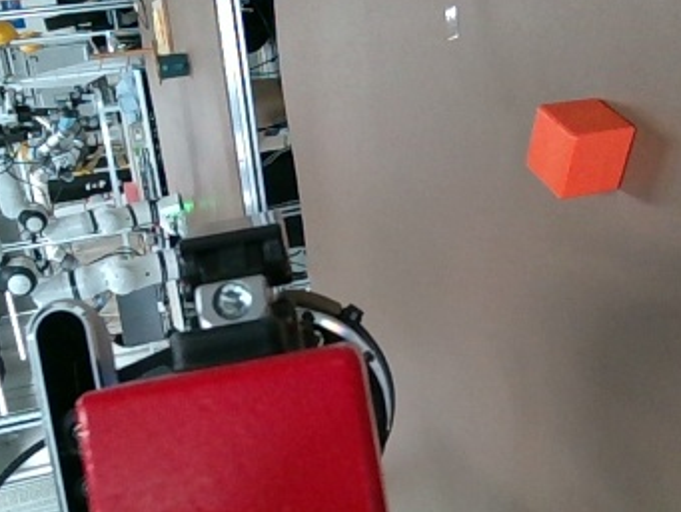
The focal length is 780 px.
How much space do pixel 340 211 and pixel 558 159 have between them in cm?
70.6

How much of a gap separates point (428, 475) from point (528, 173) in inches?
20.98

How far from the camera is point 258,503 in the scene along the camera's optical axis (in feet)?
0.722

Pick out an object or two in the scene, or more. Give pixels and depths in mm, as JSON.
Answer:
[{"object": "block", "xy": [580, 149], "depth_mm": 517}]

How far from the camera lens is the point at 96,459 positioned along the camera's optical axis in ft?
0.734

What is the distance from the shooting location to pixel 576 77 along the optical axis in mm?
577

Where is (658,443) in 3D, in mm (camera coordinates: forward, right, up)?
(556, 232, -136)

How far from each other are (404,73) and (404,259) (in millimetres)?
236

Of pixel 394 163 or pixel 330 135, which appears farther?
pixel 330 135

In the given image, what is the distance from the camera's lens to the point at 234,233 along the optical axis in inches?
12.03

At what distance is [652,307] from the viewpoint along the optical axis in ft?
1.768

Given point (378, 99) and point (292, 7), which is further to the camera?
point (292, 7)

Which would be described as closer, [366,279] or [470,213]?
[470,213]

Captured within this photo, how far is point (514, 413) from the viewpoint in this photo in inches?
30.21

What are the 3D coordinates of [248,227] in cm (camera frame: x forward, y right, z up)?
(30.8, -3.6, 1.1)

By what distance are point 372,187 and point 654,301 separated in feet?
1.873

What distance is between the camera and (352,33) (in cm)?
102.5

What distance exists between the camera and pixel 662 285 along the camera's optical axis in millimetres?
523
